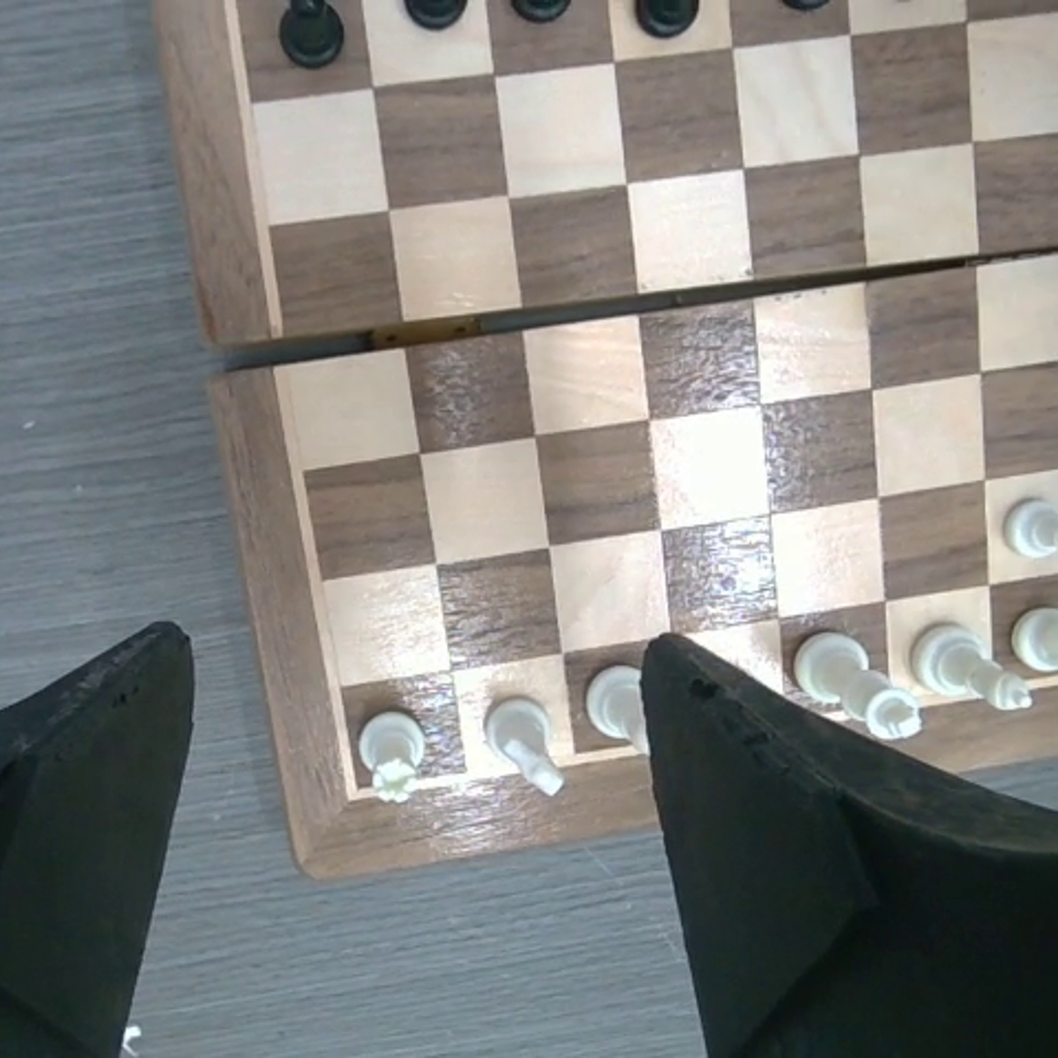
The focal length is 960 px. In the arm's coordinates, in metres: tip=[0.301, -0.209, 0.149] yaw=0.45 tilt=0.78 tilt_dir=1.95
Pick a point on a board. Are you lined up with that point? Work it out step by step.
Board: at (730, 474)
Spot straight below the gripper: (389, 562)
Gap right in the picture ≈ 0.091 m
Gap up in the picture ≈ 0.023 m
Picture right, in the arm's axes = (cos(yaw), sin(yaw)) = (cos(0.45), sin(0.45)) = (0.900, 0.435)
Picture up, in the arm's axes = (-sin(yaw), cos(yaw)) = (-0.435, 0.900)
Move = gap right × picture right + gap up × picture up = 0.091 × (0.900, 0.435) + 0.023 × (-0.435, 0.900) = (0.072, 0.060) m
Target = tip + move = (0.301, -0.209) + (0.072, 0.060) = (0.373, -0.149) m
Distance to move = √(0.072² + 0.060²) = 0.094 m
Lined up (within 0.02 m)? 0.094 ≥ 0.02, so no
